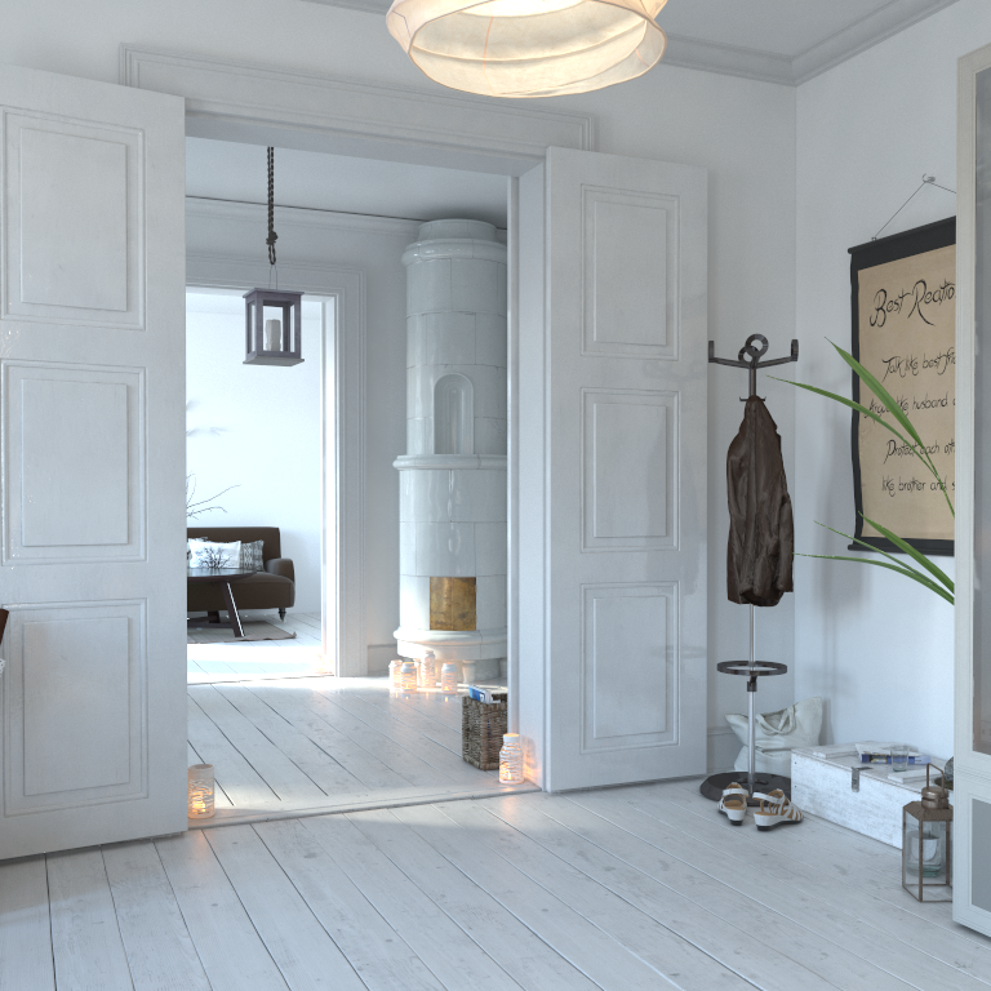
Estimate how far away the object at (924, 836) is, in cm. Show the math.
Endpoints: (928, 784), (927, 900)
True span ≈ 31.8 cm
Apparent span = √((928 − 927)² + (900 − 784)²) = 116 px
Focal length ≈ 1140 px
Depth = focal length × true span ÷ apparent span = 1140 × 31.8 ÷ 116 = 312.5 cm
